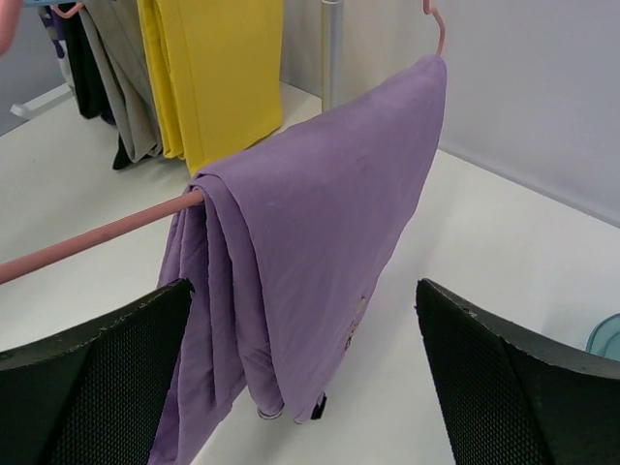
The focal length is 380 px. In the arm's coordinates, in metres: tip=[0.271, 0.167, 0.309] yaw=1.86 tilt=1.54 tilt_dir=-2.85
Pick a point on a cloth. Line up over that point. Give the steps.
Cloth: pixel (211, 48)
Spot straight below the gripper: (296, 438)
Gap right in the picture ≈ -0.110 m
Gap up in the picture ≈ 0.380 m
Picture right, in the arm's axes = (cos(yaw), sin(yaw)) = (cos(1.86), sin(1.86)) = (-0.285, 0.958)
Picture up, in the arm's axes = (-sin(yaw), cos(yaw)) = (-0.958, -0.285)
Move = gap right * picture right + gap up * picture up = -0.110 * (-0.285, 0.958) + 0.380 * (-0.958, -0.285) = (-0.333, -0.214) m
Target = tip + move = (0.271, 0.167) + (-0.333, -0.214) = (-0.062, -0.047) m
Length of the move = sqrt((-0.333)^2 + (-0.214)^2) = 0.396 m
Already lined up (within 0.02 m)? 0.396 >= 0.02, so no
